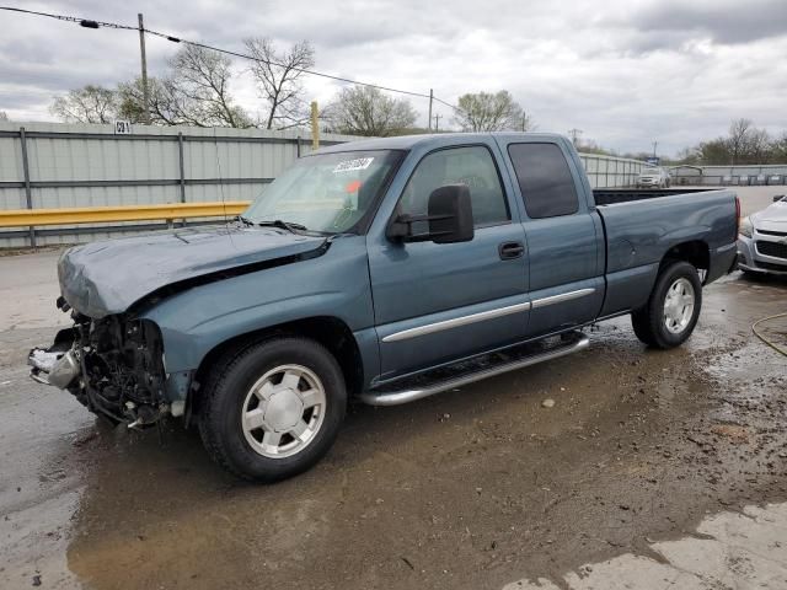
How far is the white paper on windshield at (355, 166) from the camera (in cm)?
402.0
